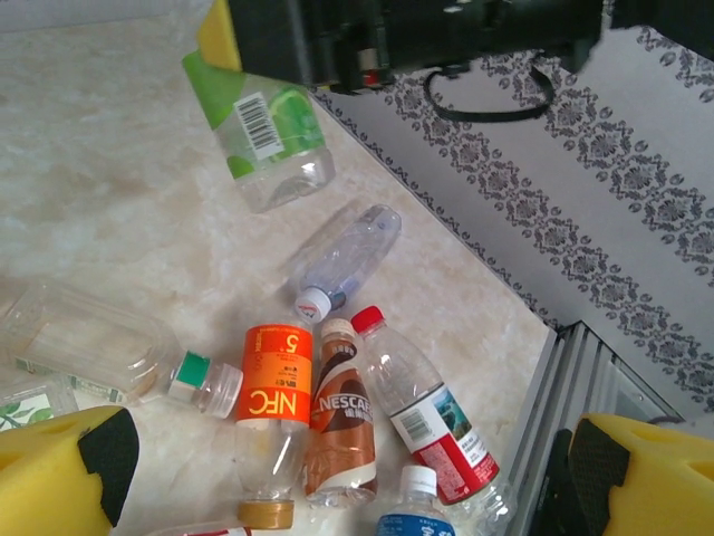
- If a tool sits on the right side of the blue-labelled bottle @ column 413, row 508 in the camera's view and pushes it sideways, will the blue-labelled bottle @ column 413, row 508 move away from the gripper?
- No.
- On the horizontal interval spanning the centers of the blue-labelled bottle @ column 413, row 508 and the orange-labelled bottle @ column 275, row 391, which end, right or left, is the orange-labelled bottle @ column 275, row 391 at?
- Left.
